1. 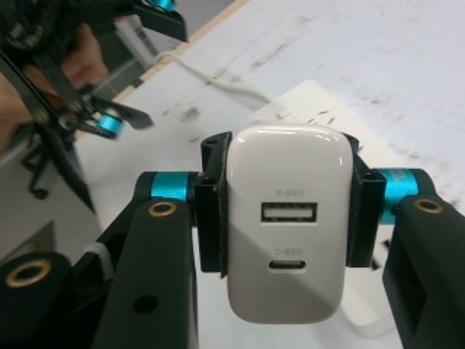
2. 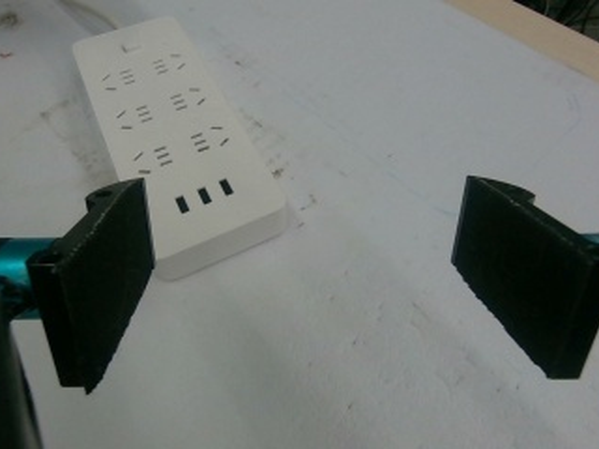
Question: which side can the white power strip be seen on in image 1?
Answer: right

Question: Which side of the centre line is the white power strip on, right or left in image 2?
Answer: left

